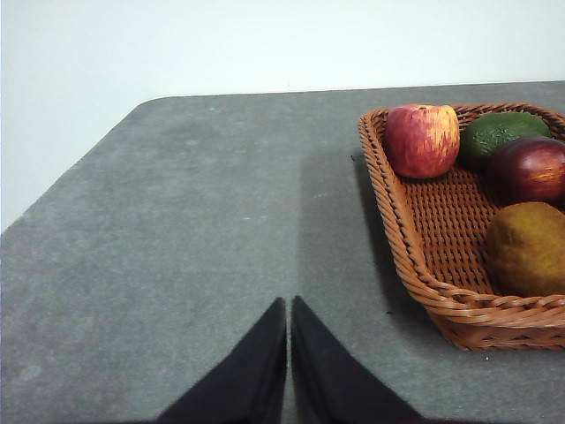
Range to pixel (473, 370)? Answer in mm.
231
distance from camera to pixel (155, 226)? Answer in mm.
367
Work out how far pixel (155, 226) is from pixel (232, 17). Answer in mm.
430
